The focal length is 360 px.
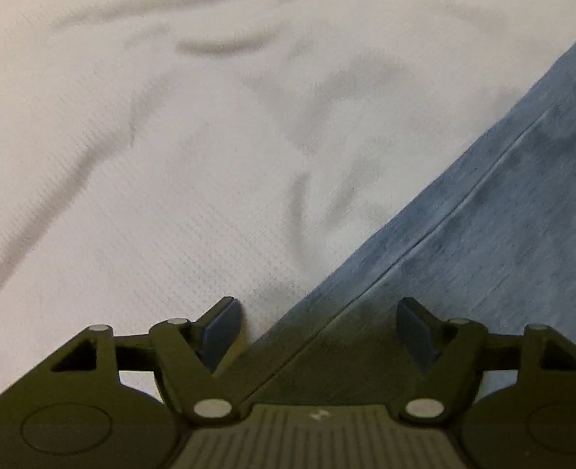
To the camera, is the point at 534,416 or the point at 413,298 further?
the point at 413,298

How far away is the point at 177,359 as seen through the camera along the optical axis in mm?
82

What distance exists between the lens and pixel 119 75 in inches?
6.00

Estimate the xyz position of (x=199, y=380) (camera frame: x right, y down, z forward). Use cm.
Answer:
(-2.0, 3.1, 7.3)

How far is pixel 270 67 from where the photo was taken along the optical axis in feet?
0.481

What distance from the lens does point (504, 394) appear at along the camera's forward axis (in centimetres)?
5.8

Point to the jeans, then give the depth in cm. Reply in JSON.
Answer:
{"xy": [545, 209], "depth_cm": 13.5}

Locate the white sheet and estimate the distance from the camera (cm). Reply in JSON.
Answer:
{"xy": [132, 102], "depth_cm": 15.0}

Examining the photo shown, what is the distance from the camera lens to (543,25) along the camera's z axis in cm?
13.8

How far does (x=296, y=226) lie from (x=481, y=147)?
0.087 metres

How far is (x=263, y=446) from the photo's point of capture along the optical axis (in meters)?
0.054

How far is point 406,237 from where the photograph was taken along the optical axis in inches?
5.44

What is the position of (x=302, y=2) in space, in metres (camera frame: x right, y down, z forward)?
(0.004, -0.110, 0.149)

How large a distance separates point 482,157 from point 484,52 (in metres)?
0.055

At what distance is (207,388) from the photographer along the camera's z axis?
2.77 inches

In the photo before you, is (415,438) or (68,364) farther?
(68,364)

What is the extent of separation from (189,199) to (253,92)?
5.2cm

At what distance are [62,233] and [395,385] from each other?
16.1cm
